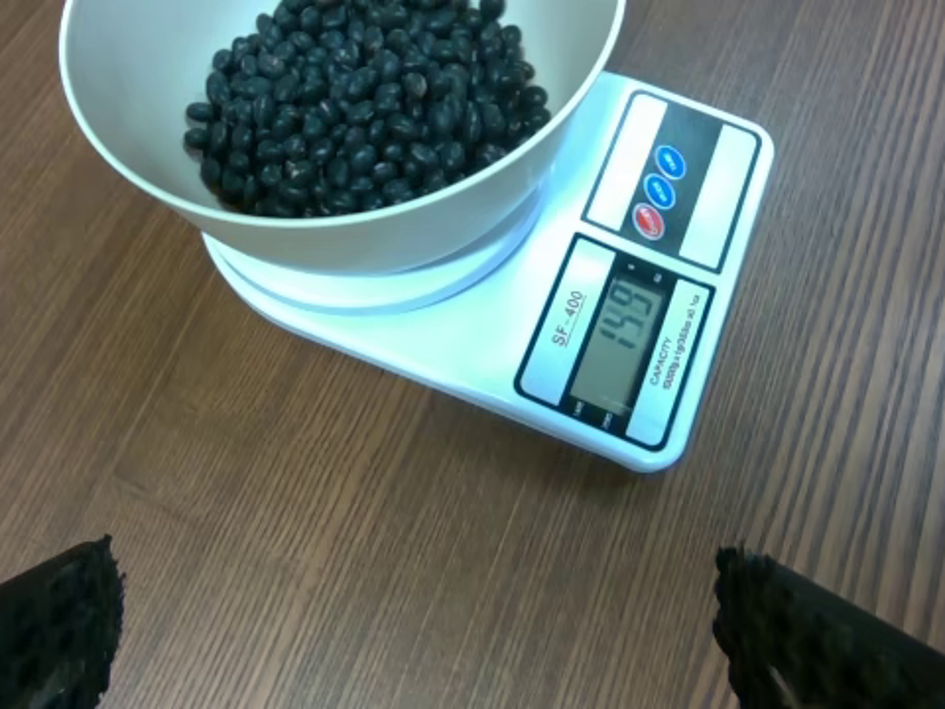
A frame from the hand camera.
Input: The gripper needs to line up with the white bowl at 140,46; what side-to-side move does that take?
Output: About 0.099m left.
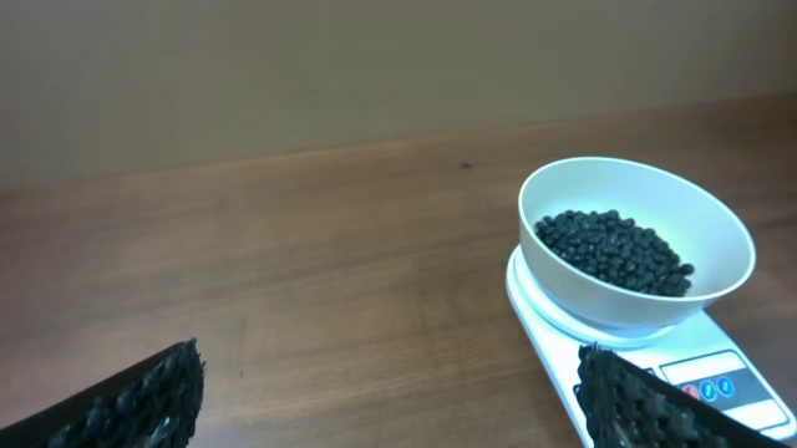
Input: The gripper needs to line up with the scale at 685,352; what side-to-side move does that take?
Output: About 0.225m right.
